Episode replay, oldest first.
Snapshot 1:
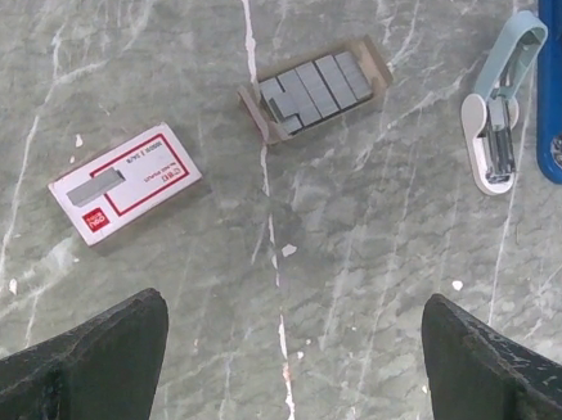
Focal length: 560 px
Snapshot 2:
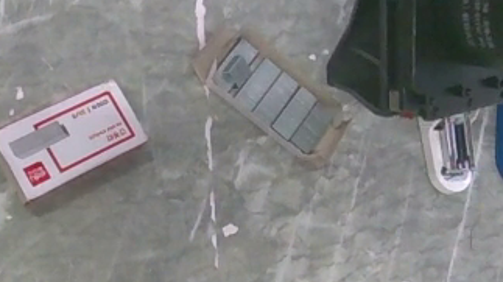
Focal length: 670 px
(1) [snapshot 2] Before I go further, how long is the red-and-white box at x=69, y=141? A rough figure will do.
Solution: 68 millimeters
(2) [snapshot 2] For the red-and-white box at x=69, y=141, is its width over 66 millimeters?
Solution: nope
